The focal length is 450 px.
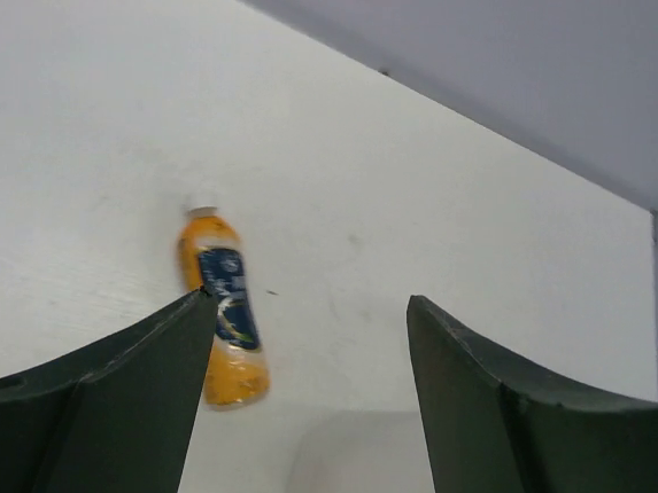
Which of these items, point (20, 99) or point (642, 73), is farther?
point (642, 73)

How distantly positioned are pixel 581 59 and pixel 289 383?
555 mm

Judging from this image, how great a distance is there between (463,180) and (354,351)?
0.31m

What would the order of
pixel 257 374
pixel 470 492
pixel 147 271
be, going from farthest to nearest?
pixel 147 271 → pixel 257 374 → pixel 470 492

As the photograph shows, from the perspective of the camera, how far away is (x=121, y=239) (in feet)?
1.50

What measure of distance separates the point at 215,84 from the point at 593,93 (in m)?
0.52

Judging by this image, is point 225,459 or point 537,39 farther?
point 537,39

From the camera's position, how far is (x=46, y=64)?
0.46m

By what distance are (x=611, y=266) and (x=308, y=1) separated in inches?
25.94

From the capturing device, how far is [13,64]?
450 millimetres

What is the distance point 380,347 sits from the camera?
21.95 inches

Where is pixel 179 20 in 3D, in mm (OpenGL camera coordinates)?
(-179, 272, -539)

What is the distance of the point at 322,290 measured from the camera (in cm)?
54.1

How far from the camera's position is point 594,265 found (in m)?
0.77

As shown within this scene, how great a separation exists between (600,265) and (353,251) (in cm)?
47.9

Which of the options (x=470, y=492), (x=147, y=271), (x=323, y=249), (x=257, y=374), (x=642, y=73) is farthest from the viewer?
(x=642, y=73)

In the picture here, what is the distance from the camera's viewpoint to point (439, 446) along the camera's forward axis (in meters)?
0.11

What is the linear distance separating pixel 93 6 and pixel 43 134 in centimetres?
16.6

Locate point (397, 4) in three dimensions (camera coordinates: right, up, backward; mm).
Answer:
(87, 305, -567)

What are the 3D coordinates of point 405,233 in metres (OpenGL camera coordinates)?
(0.104, 0.018, -0.611)

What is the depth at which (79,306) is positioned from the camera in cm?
42.8

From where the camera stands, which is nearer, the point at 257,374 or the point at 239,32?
the point at 257,374

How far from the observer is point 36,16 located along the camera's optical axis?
0.47 m
